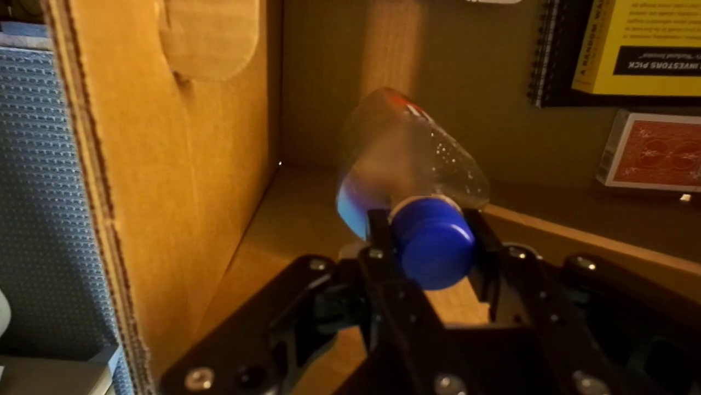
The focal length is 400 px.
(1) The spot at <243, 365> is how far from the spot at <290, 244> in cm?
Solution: 16
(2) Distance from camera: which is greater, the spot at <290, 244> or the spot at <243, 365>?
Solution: spot at <290, 244>
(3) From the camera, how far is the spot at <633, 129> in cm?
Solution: 33
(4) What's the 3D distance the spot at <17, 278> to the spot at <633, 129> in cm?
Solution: 180
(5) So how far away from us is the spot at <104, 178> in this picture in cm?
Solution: 10
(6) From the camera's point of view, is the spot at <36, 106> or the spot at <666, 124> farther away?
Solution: spot at <36, 106>
